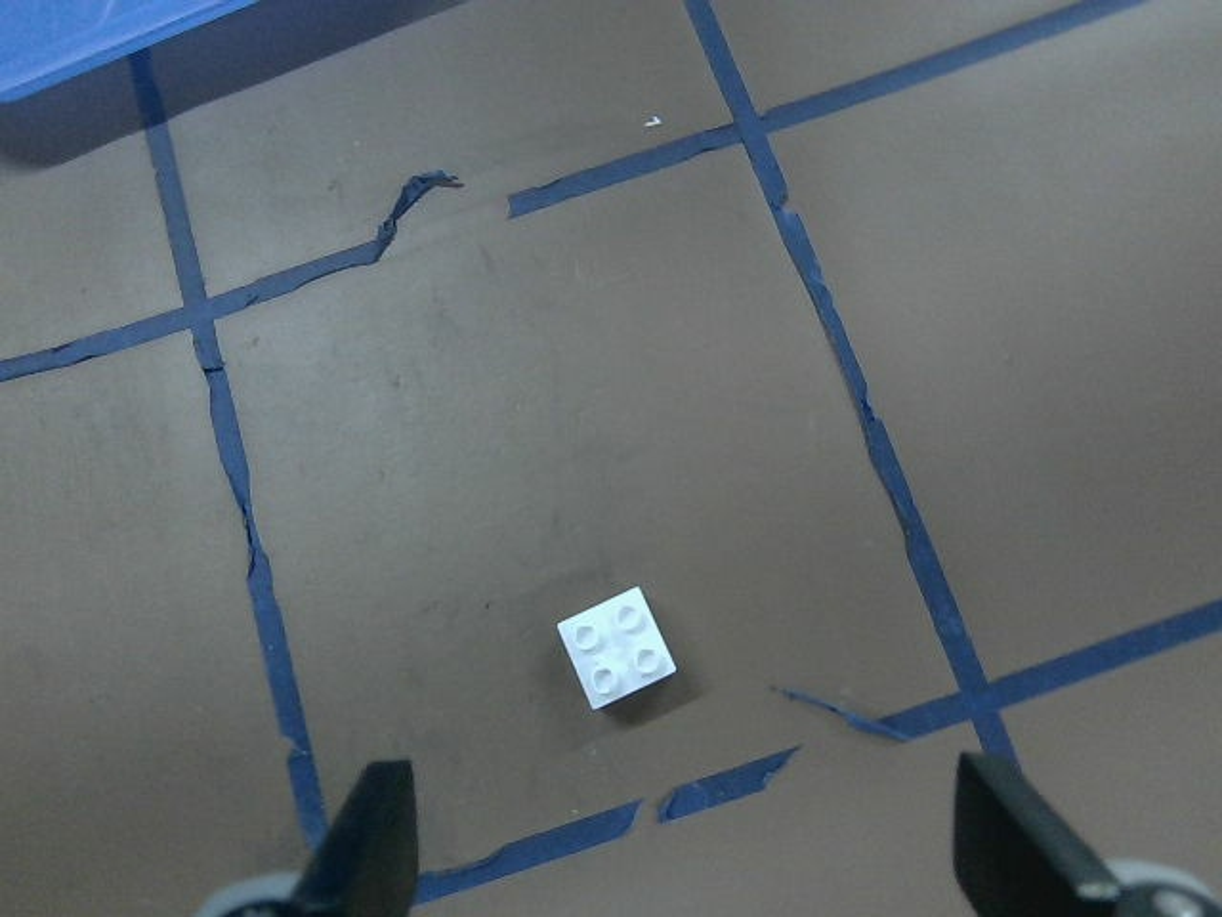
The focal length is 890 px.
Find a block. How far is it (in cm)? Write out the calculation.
Position in the image: (613, 640)
Opposite edges: (597, 606), (635, 690)
Size in pixels = √((635 − 597)² + (690 − 606)²) = 92 px
Physical size ≈ 3.1 cm
Depth = focal length × physical size / size in pixels = 890 × 3.1 / 92 = 30.0 cm
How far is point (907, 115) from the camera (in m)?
0.36
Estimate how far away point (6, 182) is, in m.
0.38
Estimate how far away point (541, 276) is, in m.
0.35
